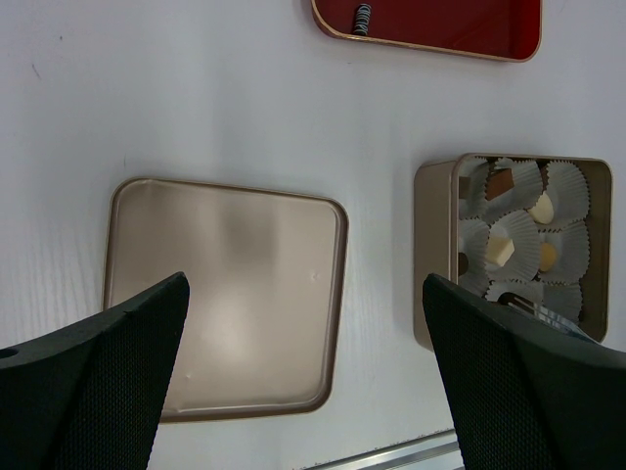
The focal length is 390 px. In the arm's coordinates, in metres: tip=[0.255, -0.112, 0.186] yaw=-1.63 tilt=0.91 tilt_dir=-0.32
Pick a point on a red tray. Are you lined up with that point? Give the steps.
Red tray: at (501, 29)
Spot straight below the gripper: (241, 257)
Error right in the image ≈ 0.256 m
Error up in the image ≈ 0.223 m
Image right, in the arm's axes = (cos(yaw), sin(yaw)) = (cos(-1.63), sin(-1.63)) = (-0.059, -0.998)
Image up, in the arm's axes = (-sin(yaw), cos(yaw)) = (0.998, -0.059)
Move = error right × image right + error up × image up = 0.256 × (-0.059, -0.998) + 0.223 × (0.998, -0.059) = (0.207, -0.269) m
Target = tip + move = (0.255, -0.112) + (0.207, -0.269) = (0.462, -0.381) m
Distance to move = √(0.207² + (-0.269)²) = 0.339 m
Lined up (within 0.02 m)? 0.339 ≥ 0.02, so no
